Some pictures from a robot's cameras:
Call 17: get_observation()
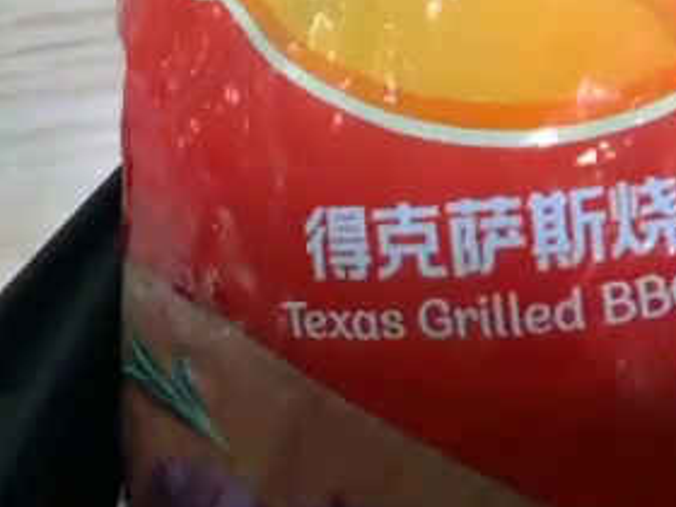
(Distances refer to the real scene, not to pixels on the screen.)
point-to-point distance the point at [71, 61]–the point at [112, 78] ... 0.009 m
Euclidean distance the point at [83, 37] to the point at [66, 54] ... 0.005 m
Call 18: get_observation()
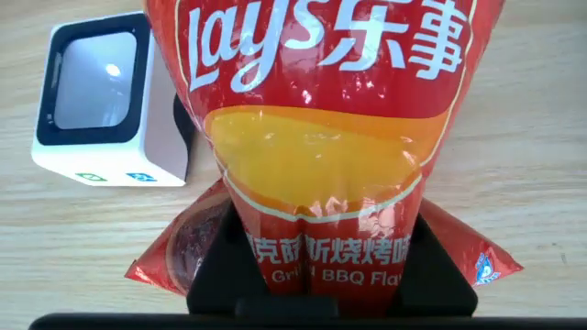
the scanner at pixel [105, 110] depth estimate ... 0.189 m
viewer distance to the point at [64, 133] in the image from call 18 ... 0.190 m
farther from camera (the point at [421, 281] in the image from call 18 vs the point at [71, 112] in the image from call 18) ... the point at [71, 112] in the image from call 18
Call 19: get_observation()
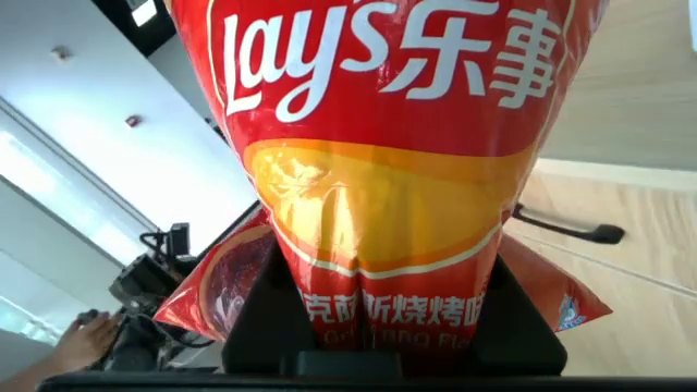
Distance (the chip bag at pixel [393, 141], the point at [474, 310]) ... 0.036 m
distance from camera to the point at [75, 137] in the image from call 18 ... 0.187 m
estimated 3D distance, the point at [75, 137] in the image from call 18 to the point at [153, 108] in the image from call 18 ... 0.053 m
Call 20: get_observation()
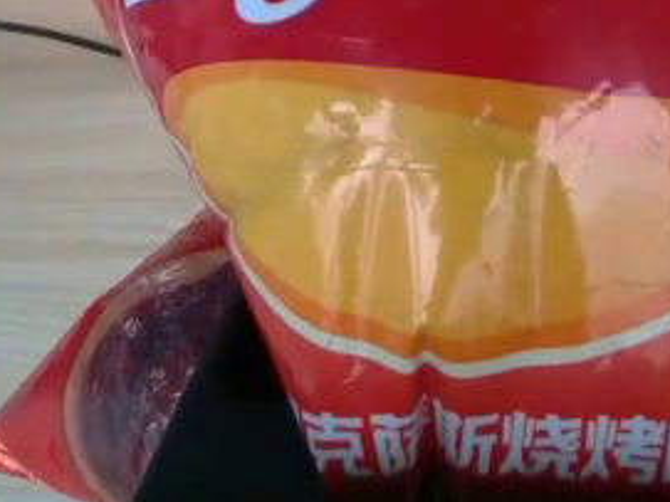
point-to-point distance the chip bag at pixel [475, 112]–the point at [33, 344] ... 0.252 m
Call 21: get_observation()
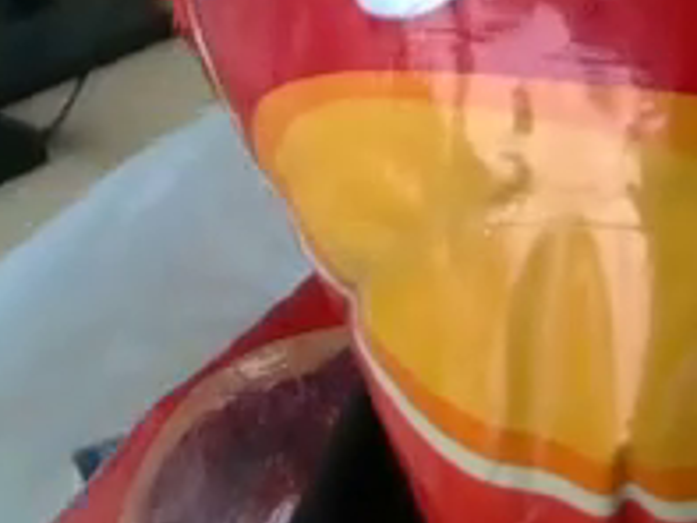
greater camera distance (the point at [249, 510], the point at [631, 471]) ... the point at [249, 510]
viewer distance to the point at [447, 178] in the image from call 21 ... 0.061 m
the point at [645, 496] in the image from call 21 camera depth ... 0.062 m
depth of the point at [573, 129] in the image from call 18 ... 0.176 m
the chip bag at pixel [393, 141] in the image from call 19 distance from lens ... 0.057 m
